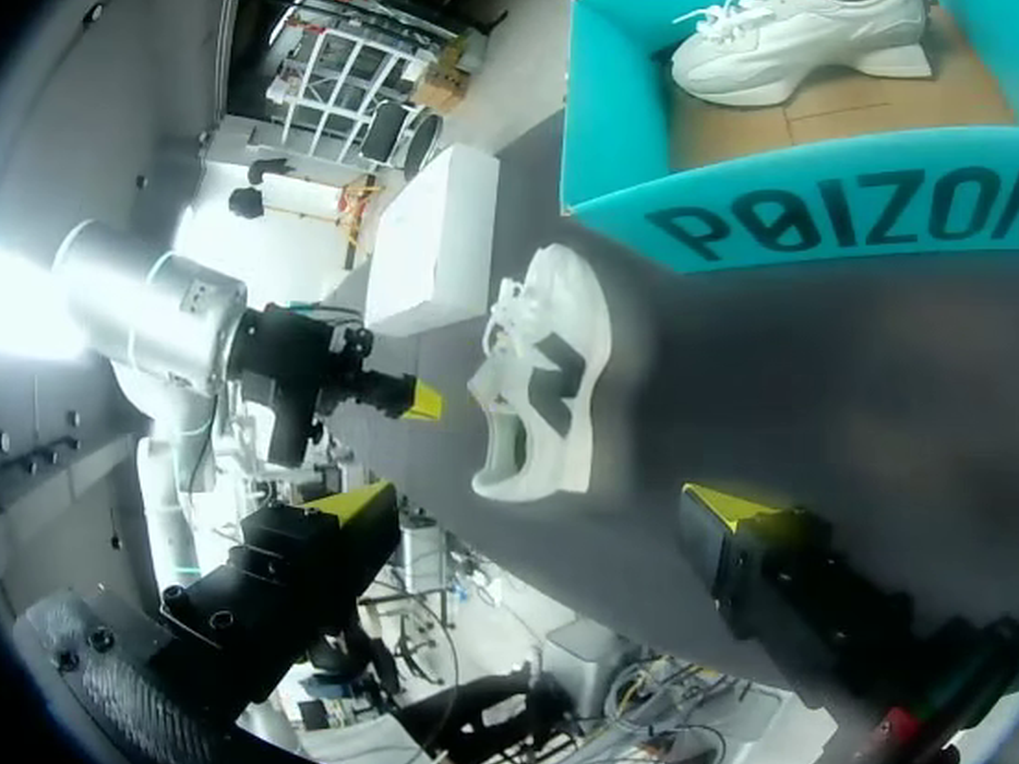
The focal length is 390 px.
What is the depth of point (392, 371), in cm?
92.2
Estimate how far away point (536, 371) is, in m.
0.39
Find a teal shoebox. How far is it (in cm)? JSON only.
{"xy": [759, 220], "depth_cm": 21.6}
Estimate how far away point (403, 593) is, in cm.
183.6
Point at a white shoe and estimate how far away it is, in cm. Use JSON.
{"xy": [549, 336], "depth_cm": 40.0}
